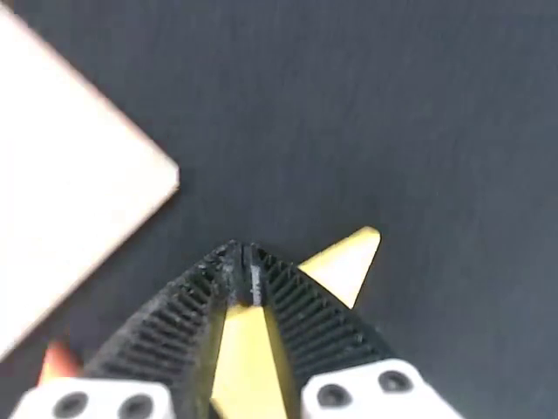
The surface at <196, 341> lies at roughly 90 mm from the camera.
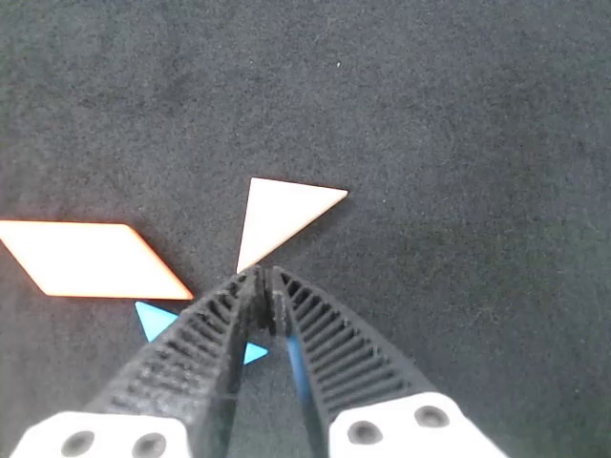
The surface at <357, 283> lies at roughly 157 mm from the camera.
